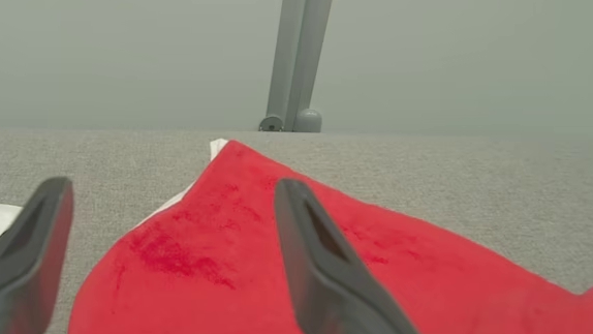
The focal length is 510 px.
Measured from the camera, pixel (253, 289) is 9.5 inches away.
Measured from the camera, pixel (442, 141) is 19.9 inches away.
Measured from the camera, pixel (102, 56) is 26.1 inches away.
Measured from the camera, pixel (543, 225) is 15.3 inches away.
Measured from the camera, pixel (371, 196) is 15.0 inches away.
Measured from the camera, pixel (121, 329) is 7.7 inches away.
